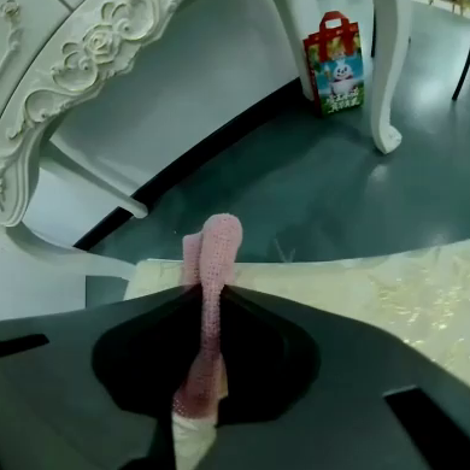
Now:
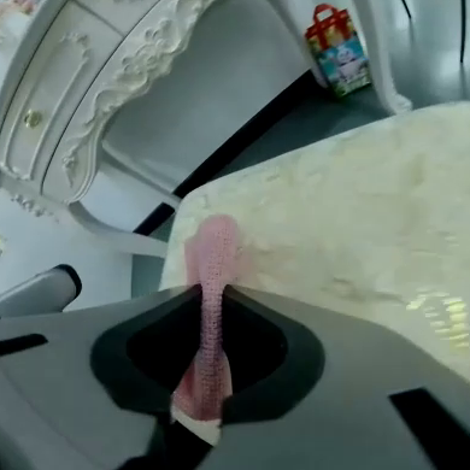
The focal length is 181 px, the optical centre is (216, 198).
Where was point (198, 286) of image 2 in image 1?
on the gripper
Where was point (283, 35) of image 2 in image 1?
[279, 36]
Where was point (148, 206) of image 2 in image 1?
[102, 212]
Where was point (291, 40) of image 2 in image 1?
[286, 43]
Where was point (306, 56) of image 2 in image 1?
[299, 63]
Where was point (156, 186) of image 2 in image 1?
[112, 189]
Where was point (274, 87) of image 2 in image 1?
[257, 91]
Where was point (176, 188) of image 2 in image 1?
[136, 191]
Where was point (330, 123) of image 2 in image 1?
[312, 141]
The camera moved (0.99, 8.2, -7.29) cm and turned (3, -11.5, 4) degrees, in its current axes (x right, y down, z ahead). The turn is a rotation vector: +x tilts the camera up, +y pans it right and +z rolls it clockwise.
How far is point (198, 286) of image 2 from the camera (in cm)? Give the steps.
Same point in image 1: it moves with the camera, so can't triangulate
Depth ≈ 9.8 cm
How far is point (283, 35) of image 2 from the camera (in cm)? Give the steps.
Same point in image 1: (279, 36)
Lens distortion: too large to triangulate
Depth ≈ 54.9 cm
